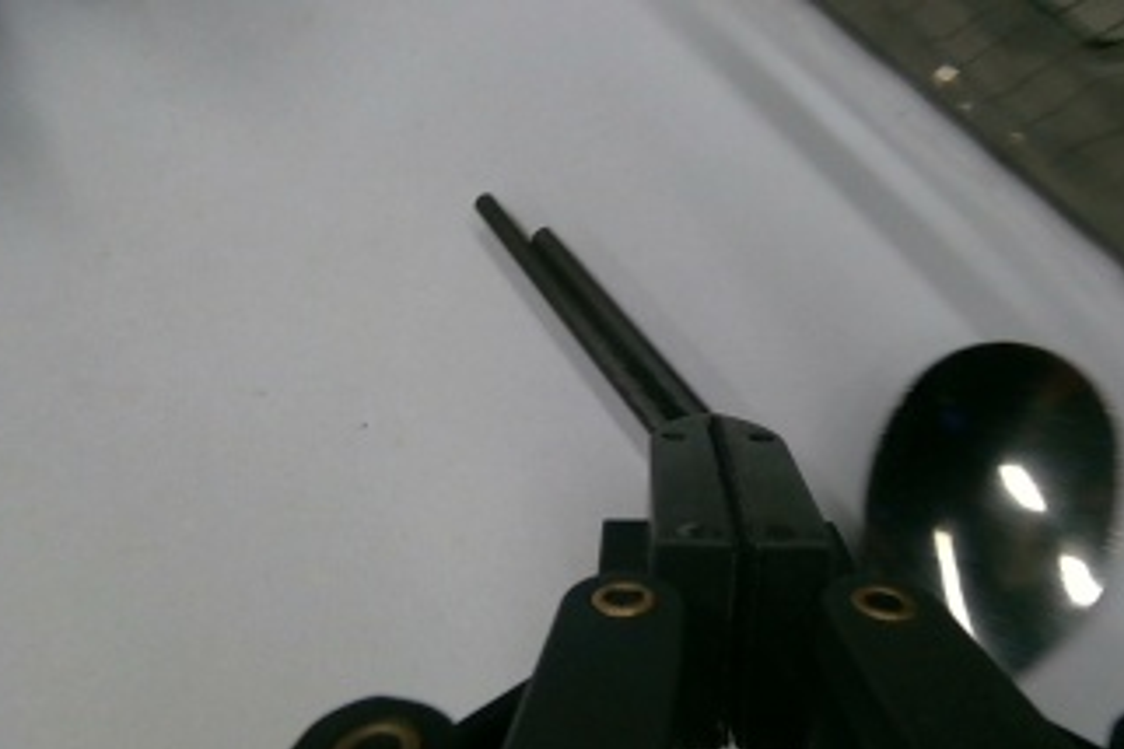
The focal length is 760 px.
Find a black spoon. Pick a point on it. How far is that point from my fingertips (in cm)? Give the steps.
Where the fingertips would meet: pixel (693, 465), depth ≈ 11.2 cm
Black spoon: pixel (996, 488), depth ≈ 10.8 cm
Ahead = object depth − fingertip depth = 10.8 − 11.2 = -0.4 cm
Right of the fingertips ≈ 4.3 cm
Down from the fingertips ≈ 0.3 cm
Straight-line distance = √(ahead² + right² + down²) = √((-0.4)² + 4.3² + 0.3²) = 4.3 cm
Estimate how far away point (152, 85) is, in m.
0.181
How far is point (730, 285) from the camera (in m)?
0.143
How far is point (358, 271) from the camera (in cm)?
15.2
